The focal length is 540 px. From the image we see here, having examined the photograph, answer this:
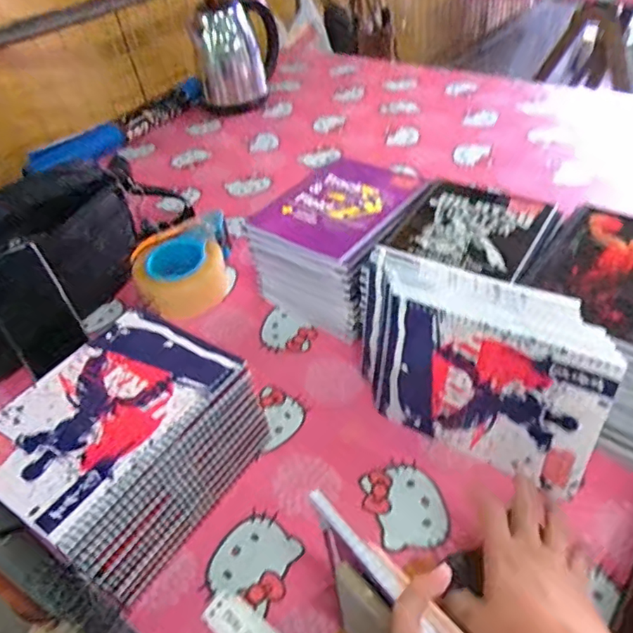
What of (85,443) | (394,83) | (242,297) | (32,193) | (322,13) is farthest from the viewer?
(322,13)

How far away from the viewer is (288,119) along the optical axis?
1173mm

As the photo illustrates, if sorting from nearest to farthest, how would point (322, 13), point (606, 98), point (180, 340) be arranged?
point (180, 340) → point (606, 98) → point (322, 13)

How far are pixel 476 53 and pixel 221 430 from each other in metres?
2.652

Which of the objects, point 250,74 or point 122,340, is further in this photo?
point 250,74

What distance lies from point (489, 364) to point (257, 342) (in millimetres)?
300

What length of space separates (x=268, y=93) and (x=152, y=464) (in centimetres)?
103.7

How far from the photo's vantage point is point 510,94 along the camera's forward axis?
3.751 ft

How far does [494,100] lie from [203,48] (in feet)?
2.056

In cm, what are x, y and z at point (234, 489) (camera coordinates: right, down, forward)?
(-7.9, 16.8, 52.3)

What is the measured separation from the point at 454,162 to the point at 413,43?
4.717ft

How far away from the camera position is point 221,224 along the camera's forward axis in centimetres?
76.0

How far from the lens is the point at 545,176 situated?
90.1 centimetres

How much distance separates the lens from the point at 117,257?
2.454ft

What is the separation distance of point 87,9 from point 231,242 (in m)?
0.712

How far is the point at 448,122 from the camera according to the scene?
1.080 meters

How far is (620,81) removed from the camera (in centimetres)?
210.8

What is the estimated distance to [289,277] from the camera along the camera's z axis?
0.686 m

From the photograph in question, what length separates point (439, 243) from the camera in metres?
0.597

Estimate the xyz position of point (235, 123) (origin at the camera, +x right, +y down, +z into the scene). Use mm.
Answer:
(-177, -424, 1189)

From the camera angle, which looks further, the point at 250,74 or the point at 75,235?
the point at 250,74

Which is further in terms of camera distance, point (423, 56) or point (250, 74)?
point (423, 56)

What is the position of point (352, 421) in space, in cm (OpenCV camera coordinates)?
(3.8, 11.2, 57.4)
